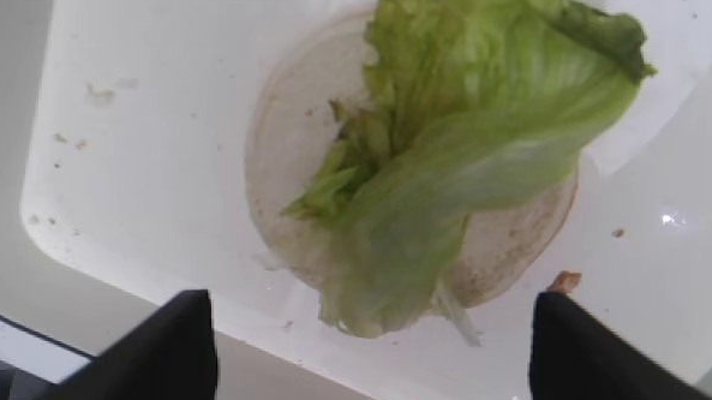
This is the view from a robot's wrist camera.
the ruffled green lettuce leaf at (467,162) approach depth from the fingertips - 2.5 cm
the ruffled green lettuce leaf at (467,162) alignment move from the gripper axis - right by 2.1 cm, then up by 2.9 cm
